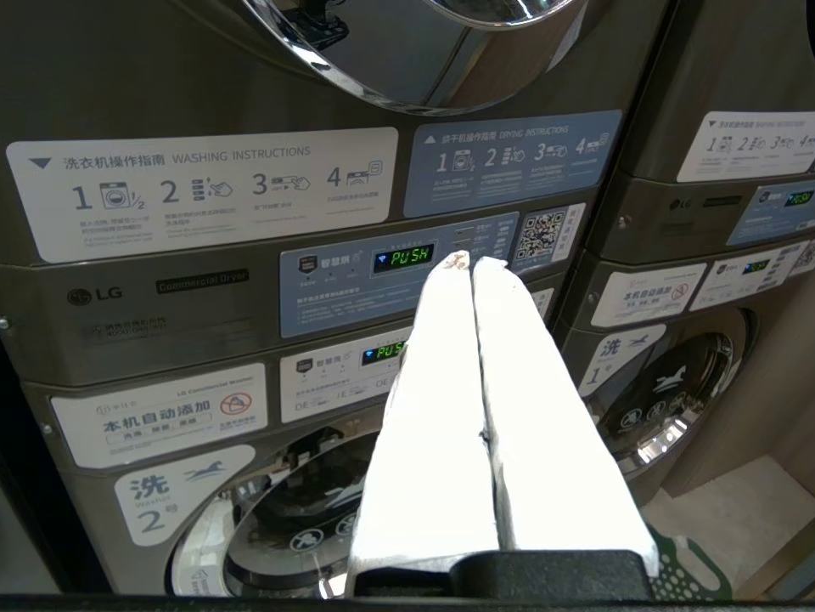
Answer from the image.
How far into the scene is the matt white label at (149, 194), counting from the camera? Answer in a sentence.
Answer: The image puts the matt white label at (149, 194) at a depth of 41.4 centimetres.
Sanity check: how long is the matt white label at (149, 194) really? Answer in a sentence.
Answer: Tip to tip, the matt white label at (149, 194) measures about 28.3 centimetres.
